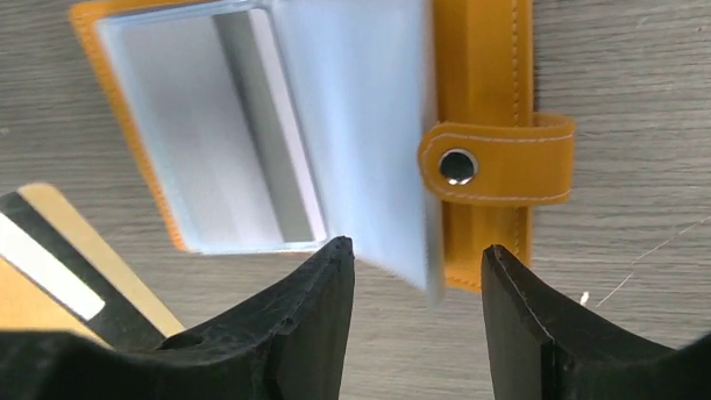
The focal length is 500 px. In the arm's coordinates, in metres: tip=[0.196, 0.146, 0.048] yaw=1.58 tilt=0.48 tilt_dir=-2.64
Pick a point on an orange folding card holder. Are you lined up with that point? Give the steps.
Orange folding card holder: pixel (517, 141)
Where the gripper would land: (420, 245)
Offset right in the picture: about 0.026 m
Offset up in the picture: about 0.039 m
Picture right, in the arm's axes = (cos(yaw), sin(yaw)) = (cos(1.58), sin(1.58)) = (-0.009, 1.000)
Picture up, in the arm's axes = (-sin(yaw), cos(yaw)) = (-1.000, -0.009)
Move = offset right * picture right + offset up * picture up = 0.026 * (-0.009, 1.000) + 0.039 * (-1.000, -0.009) = (-0.039, 0.026) m
Goal = tip + move = (0.196, 0.146) + (-0.039, 0.026) = (0.157, 0.172) m
Distance to move = sqrt((-0.039)^2 + 0.026^2) = 0.047 m
Lined up (within 0.02 m)? 0.047 >= 0.02, so no
